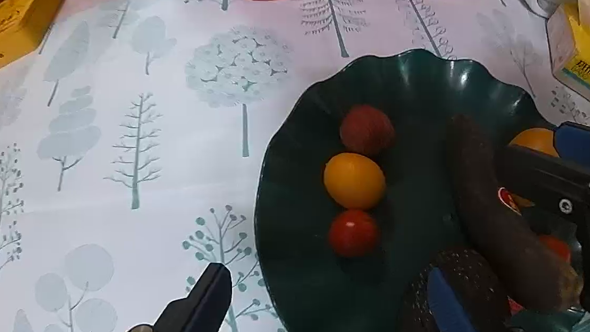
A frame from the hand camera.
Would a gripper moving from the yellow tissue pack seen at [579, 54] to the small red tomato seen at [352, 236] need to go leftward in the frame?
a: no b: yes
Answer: b: yes
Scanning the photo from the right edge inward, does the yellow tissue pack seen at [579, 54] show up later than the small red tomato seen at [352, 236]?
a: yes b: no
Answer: b: no
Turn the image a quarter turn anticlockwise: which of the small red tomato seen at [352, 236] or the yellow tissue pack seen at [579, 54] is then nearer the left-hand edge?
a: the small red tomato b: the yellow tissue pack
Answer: b: the yellow tissue pack
